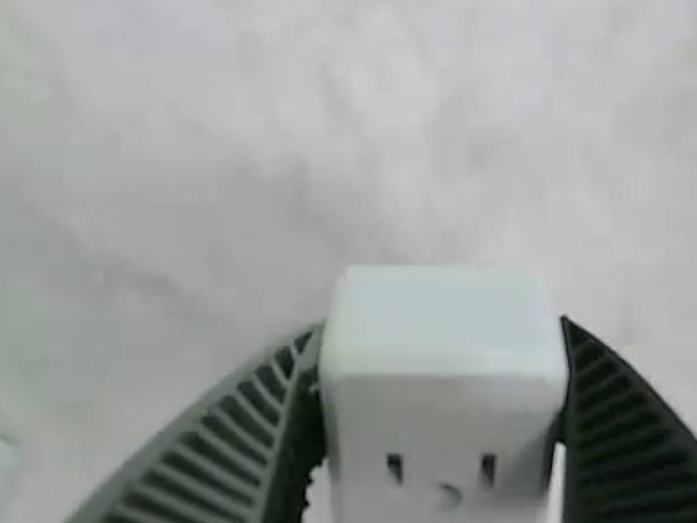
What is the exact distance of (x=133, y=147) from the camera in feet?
0.45

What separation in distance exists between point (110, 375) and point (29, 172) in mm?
41

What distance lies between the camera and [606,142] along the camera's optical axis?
0.13 metres

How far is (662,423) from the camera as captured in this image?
98 millimetres

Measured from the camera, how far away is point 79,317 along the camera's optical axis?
152 millimetres

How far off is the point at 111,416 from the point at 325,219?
0.06 meters

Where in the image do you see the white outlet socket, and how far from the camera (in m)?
(441,420), 0.107 m

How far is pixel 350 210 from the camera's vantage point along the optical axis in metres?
0.14

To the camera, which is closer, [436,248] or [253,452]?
[253,452]

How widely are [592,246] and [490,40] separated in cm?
4.0

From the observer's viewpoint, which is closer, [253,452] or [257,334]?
[253,452]

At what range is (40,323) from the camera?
0.15m

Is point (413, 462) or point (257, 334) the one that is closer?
point (413, 462)

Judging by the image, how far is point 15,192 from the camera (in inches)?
5.58

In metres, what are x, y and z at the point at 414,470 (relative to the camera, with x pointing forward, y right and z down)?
(0.113, 0.009, 0.028)

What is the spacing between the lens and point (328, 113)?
131mm

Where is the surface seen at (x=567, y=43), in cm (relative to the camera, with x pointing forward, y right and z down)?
(12.3, 3.4, -3.4)
